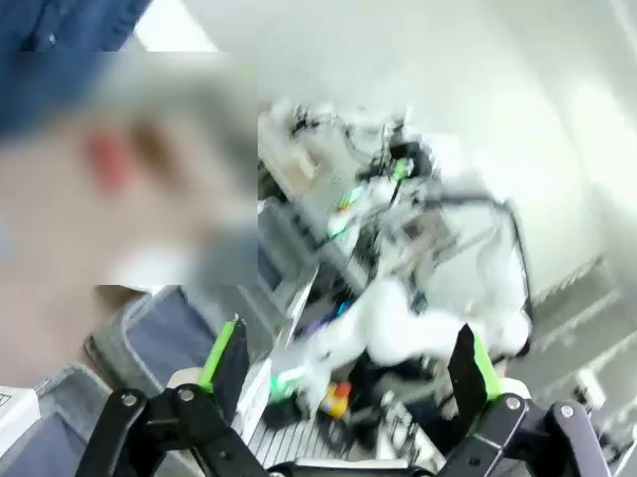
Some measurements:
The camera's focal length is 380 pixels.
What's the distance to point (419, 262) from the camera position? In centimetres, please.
269.8 cm

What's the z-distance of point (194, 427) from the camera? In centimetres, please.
8.6 cm

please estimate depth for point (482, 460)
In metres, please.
0.073 m

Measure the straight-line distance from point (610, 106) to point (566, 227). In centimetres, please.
110.6 cm

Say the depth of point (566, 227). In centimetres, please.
280.1 cm

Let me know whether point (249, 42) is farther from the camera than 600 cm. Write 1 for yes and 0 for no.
0

